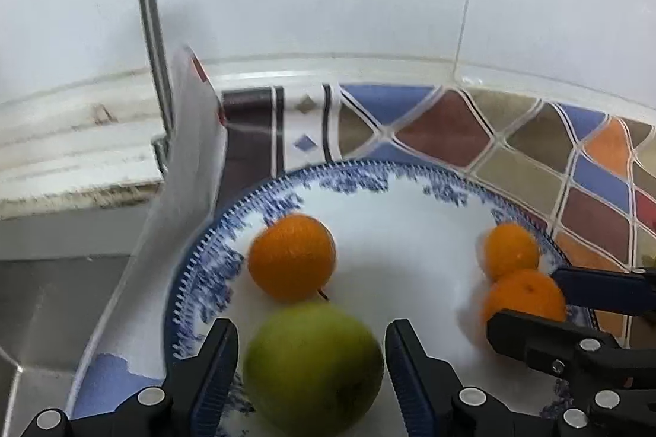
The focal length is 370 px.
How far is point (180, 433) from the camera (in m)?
0.069
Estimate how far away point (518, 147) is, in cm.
28.5
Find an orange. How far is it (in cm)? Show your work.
Location: (290, 261)
Edges: (262, 288), (324, 226)
Apparent size = √((324 - 262)² + (288 - 226)²) = 88 px
Physical size ≈ 3.9 cm
Distance = focal length × physical size / apparent size = 370 × 3.9 / 88 = 16.4 cm
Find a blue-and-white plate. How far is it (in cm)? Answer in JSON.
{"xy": [409, 229], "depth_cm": 20.5}
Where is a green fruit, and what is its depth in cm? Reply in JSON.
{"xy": [314, 366], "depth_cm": 9.4}
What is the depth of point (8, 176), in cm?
25.7
